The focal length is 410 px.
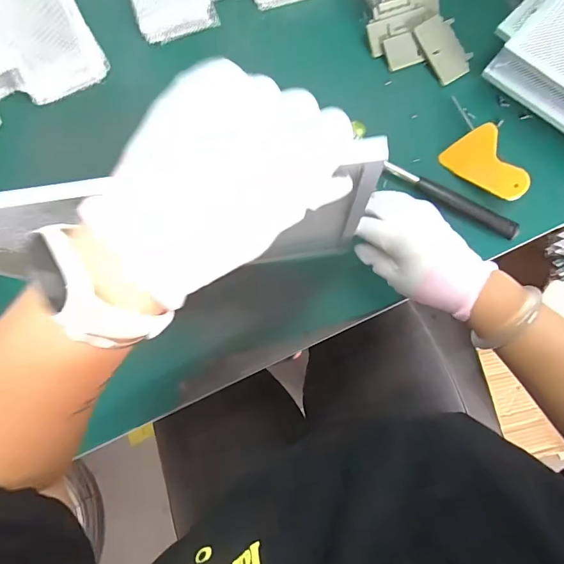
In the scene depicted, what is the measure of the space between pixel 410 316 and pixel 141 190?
0.549m

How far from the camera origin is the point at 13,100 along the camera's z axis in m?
0.542

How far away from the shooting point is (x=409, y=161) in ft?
1.765

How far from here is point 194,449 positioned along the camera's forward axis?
0.577m

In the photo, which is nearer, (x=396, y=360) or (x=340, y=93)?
(x=340, y=93)

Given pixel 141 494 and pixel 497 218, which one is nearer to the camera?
pixel 497 218

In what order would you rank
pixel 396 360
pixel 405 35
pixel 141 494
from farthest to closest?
pixel 141 494 → pixel 396 360 → pixel 405 35

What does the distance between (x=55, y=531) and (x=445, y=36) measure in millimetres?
656

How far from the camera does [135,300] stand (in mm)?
205

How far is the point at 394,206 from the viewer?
425 mm

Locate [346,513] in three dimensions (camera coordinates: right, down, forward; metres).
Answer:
(0.041, 0.147, 0.258)

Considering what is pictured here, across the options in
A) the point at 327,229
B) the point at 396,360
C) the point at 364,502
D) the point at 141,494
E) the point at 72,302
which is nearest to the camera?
the point at 72,302

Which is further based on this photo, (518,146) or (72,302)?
(518,146)

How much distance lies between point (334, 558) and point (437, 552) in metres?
0.057

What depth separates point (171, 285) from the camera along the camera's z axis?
215 mm

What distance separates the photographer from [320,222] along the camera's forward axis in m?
0.465

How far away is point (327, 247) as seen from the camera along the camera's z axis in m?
0.468

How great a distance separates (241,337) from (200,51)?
405mm

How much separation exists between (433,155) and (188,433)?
53.2 cm

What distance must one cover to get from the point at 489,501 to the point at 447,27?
0.563 meters

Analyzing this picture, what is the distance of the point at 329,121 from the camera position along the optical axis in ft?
0.737

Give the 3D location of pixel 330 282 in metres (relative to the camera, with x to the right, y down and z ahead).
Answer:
(0.056, 0.000, 0.472)

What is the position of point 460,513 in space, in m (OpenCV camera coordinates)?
(0.106, 0.138, 0.242)
